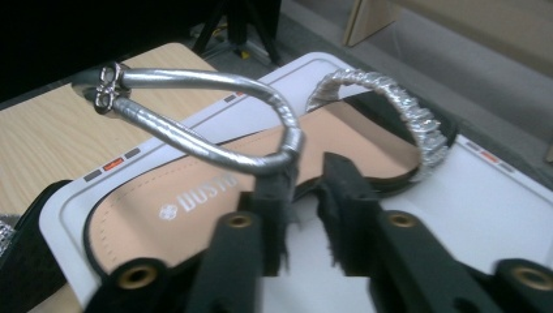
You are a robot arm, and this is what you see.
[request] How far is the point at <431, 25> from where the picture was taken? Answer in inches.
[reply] It's 67.5 inches away.
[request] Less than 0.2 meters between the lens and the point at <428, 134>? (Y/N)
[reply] Y
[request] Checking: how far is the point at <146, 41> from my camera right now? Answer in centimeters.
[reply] 123.5 centimeters from the camera.
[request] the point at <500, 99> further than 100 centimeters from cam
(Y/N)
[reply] Y
